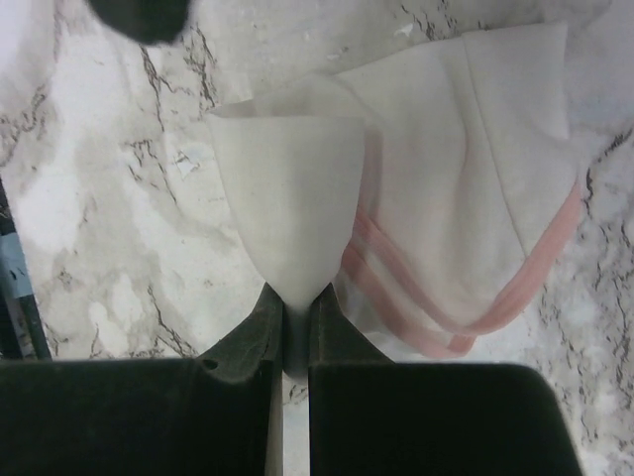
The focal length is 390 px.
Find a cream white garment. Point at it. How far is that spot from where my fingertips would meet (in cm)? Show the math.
Where the fingertips would meet: pixel (303, 291), depth ≈ 14.9 cm
Cream white garment: pixel (466, 193), depth ≈ 13.4 cm
Ahead = object depth − fingertip depth = 13.4 − 14.9 = -1.5 cm
Right of the fingertips ≈ 5.7 cm
Down from the fingertips ≈ -3.6 cm
Total distance = √(ahead² + right² + down²) = √((-1.5)² + 5.7² + (-3.6)²) = 6.9 cm
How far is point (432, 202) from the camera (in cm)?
13.7
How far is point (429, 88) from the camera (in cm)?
12.8
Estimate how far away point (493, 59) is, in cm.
12.4
